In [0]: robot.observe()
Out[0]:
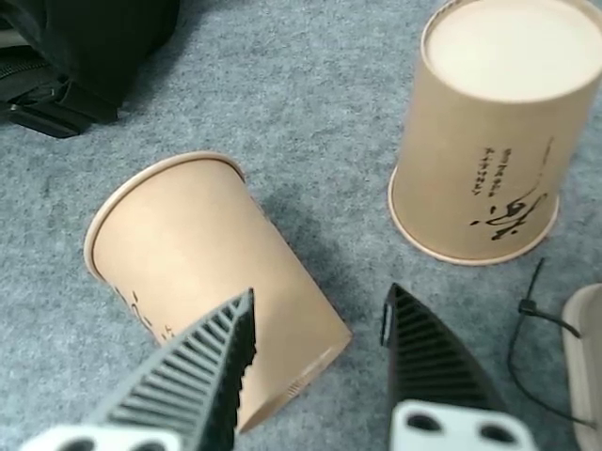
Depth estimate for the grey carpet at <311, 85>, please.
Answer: 276 millimetres
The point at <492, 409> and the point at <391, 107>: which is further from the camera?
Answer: the point at <391, 107>
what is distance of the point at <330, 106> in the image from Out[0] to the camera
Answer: 265 millimetres
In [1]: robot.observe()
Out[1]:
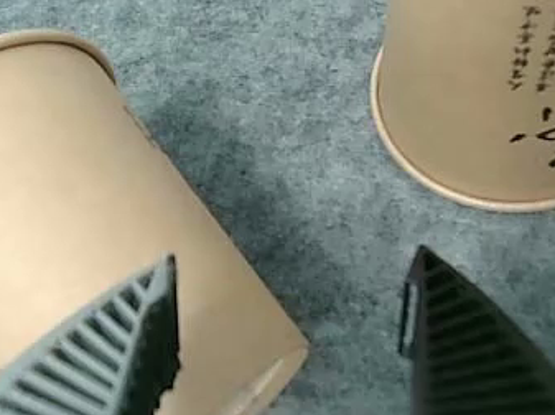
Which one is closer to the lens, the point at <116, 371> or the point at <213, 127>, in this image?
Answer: the point at <116, 371>
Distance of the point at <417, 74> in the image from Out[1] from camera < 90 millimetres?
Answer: no
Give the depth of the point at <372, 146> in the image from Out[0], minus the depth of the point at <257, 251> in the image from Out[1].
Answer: 47 millimetres
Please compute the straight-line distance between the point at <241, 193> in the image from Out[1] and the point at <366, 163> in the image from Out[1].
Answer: 35 millimetres
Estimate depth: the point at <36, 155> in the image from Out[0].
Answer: 293 millimetres
